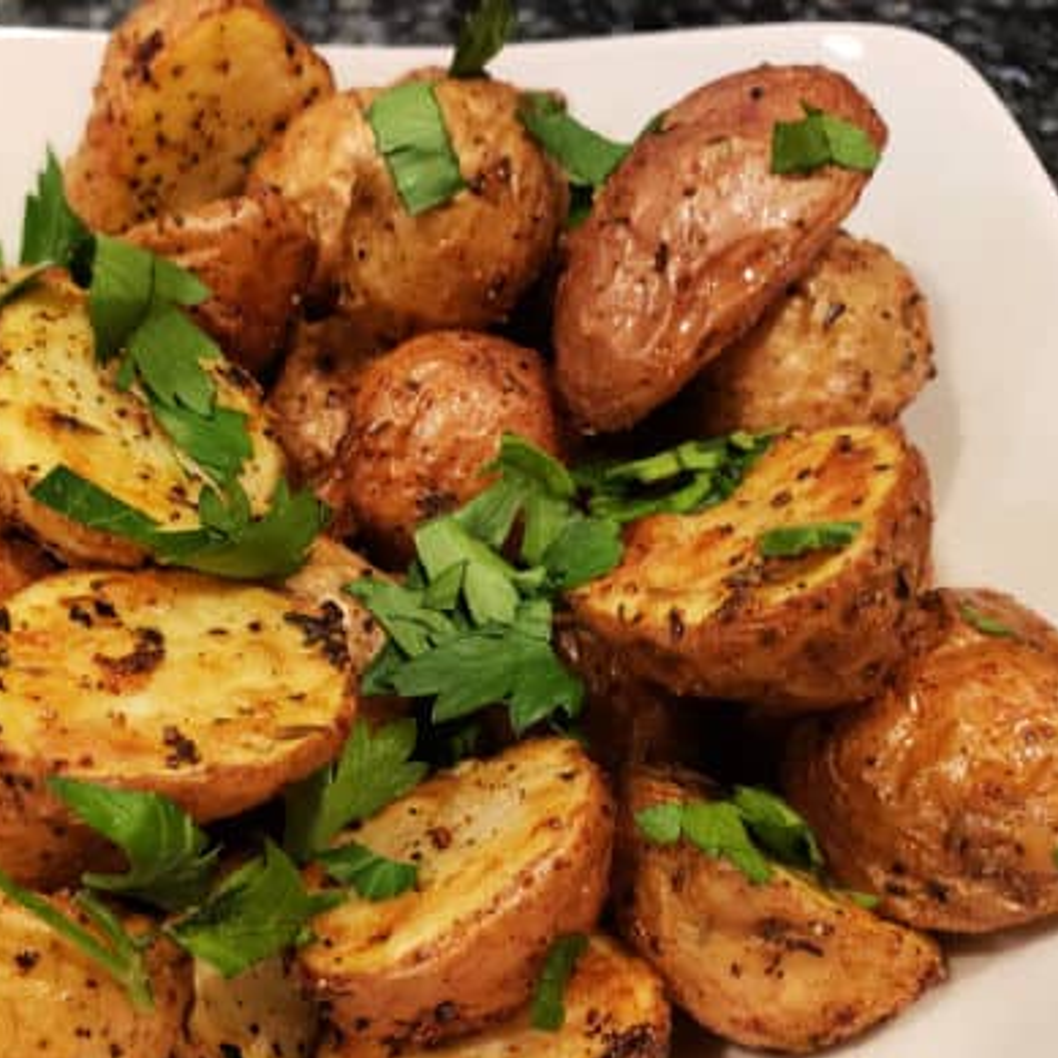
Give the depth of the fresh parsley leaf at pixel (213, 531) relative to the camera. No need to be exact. 14 inches
